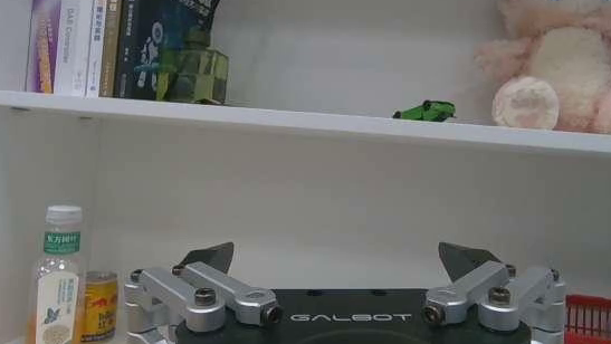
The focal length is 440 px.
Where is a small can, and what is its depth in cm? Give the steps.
Position in the image: (103, 289)
Edges: (98, 341), (103, 272)
Size in the image = √((103 − 98)² + (341 − 272)²) = 69 px
Physical size ≈ 9.6 cm
Depth = focal length × physical size ÷ size in the image = 440 × 9.6 ÷ 69 = 61.2 cm
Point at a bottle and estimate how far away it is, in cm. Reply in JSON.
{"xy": [56, 312], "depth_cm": 53.7}
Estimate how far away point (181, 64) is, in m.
0.632
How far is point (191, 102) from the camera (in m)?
0.627
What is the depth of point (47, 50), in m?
0.597
